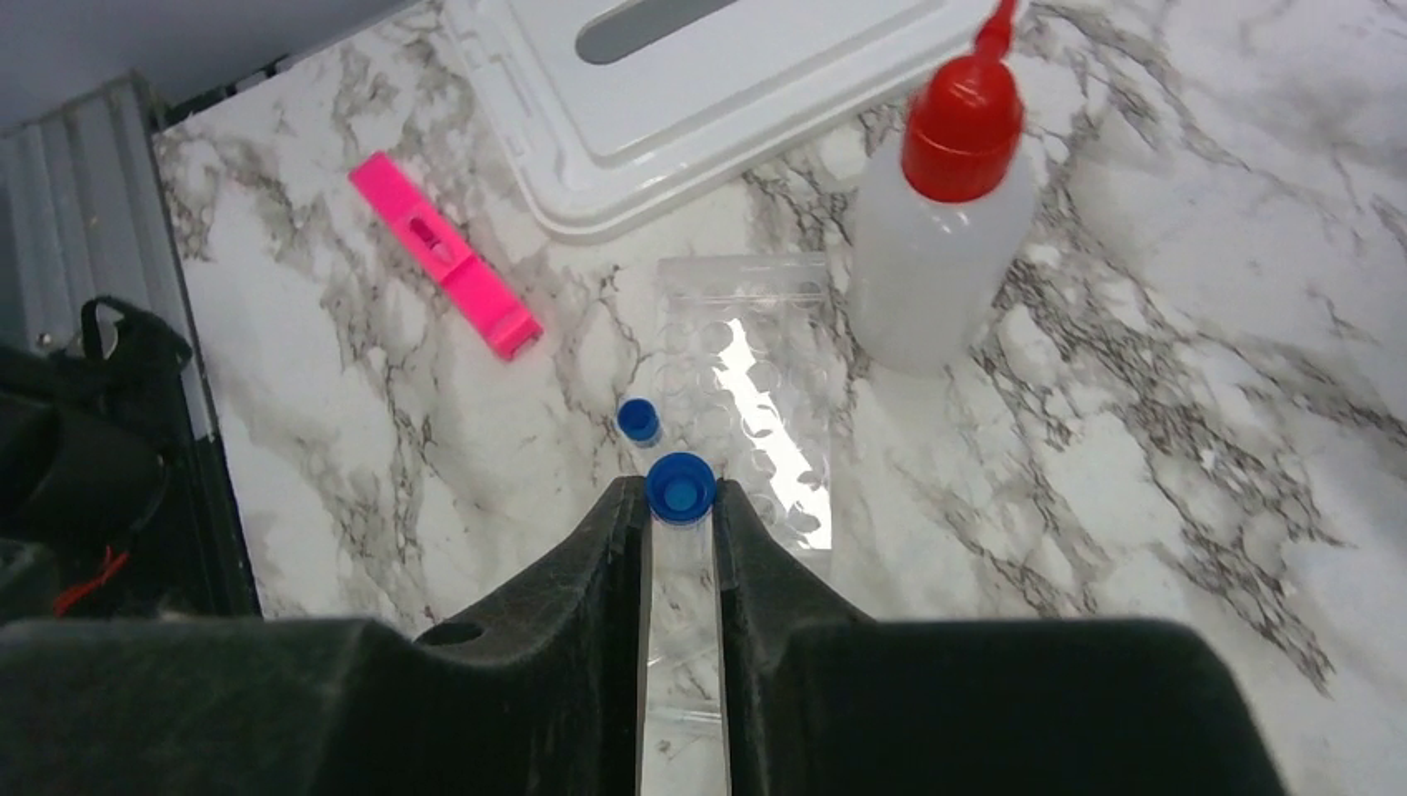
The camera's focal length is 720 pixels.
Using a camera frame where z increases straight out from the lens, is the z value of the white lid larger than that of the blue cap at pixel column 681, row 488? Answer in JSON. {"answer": "yes"}
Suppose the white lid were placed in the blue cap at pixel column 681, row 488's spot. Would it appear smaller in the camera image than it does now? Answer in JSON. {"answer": "no"}
